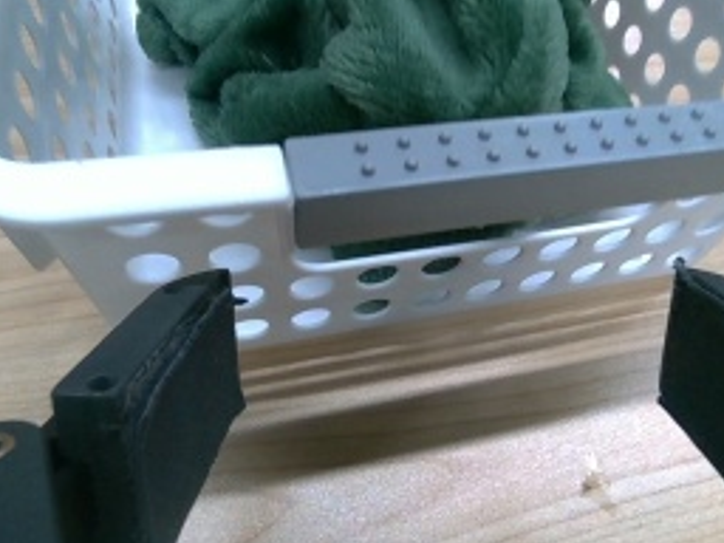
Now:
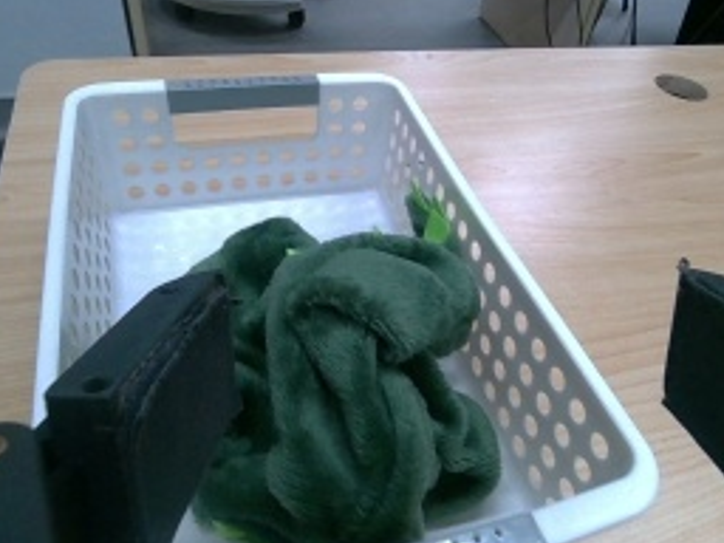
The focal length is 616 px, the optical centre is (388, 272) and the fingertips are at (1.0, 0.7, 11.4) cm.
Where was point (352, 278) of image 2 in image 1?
out of view
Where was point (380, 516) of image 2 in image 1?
[499, 107]
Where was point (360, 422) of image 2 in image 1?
out of view
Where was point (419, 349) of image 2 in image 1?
out of view
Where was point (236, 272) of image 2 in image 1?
out of view
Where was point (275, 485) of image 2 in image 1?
[339, 65]
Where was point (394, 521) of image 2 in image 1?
[521, 108]
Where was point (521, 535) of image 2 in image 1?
out of view
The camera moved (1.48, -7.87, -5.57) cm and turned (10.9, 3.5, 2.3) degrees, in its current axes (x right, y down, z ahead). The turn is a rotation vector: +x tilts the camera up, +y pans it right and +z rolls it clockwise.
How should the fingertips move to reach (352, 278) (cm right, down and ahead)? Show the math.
In image 1: out of view, so can't triangulate
Estimated depth ~ 19.7 cm
Right of the camera = (x - centre x) * depth / focal length = (352 - 388) * 19.7 / 616 = -1.2 cm
Down from the camera = (y - centre y) * depth / focal length = (278 - 272) * 19.7 / 616 = 0.2 cm
From the fingertips = (right, down, depth) - fingertips = (-1.2, 0.2, 19.7) - (1.0, 0.7, 11.4) = (-2.2, -0.5, 8.3) cm
Between the fingers? no
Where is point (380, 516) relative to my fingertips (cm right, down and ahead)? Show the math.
In image 1: (499, 107)
Lens distortion: small
Without the rotation = (499, 107) rotated by (-10.9, -3.5, -2.3) degrees = (453, 225)
Disparity in y = 225 - 516 = -291 px
Pixels from centre = 225 - 272 = -47 px
Depth = (focal length * move down - pixels from centre * move ahead) / disparity = (616 * (-7.87) - (-47) * (-5.57)) / (-291) = (-4847.92 - 261.79) / (-291) = -5109.71 / (-291) = 17.6 cm
Right of the camera = (x - centre x) * depth / focal length = (380 - 388) * 17.6 / 616 = -0.2 cm
Down from the camera = (y - centre y) * depth / focal length = (516 - 272) * 17.6 / 616 = 7.0 cm
From the fingertips = (right, down, depth) - fingertips = (-0.2, 7.0, 17.6) - (1.0, 0.7, 11.4) = (-1.2, 6.3, 6.2) cm
Between the fingers? no
